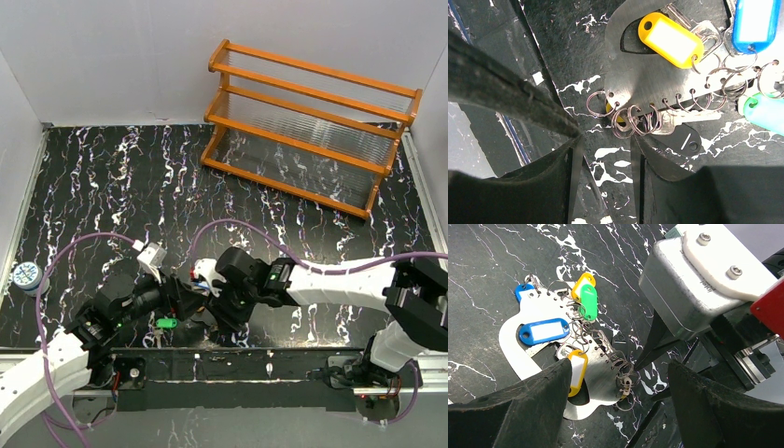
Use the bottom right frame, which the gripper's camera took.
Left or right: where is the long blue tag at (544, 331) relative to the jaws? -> left
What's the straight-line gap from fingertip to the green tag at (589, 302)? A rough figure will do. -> 0.12m
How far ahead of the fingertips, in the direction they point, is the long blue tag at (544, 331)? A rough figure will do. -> 0.05m
